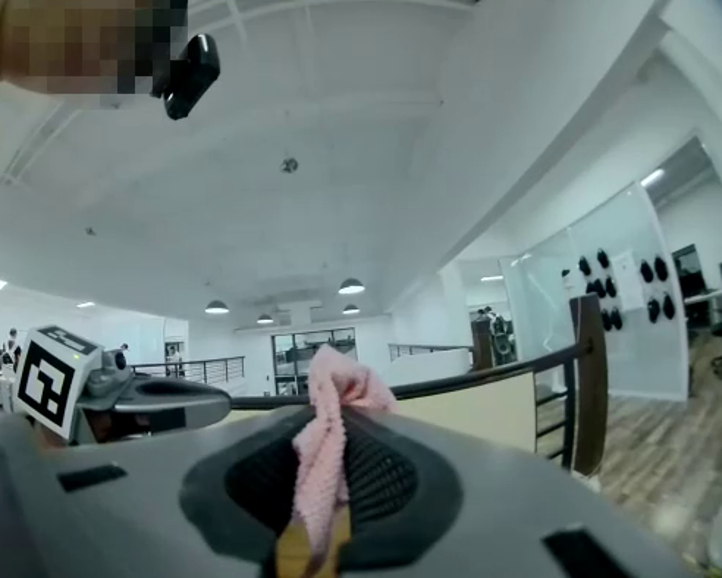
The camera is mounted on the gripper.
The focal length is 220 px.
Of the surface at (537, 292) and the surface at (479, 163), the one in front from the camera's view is the surface at (479, 163).
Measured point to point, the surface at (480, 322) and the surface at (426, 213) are 5.4 feet apart.
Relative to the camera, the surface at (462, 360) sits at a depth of 8.1 feet.
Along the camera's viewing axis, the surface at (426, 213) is 10.1 feet out.
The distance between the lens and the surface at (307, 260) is 16.4 feet.
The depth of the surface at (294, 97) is 5.9 feet.
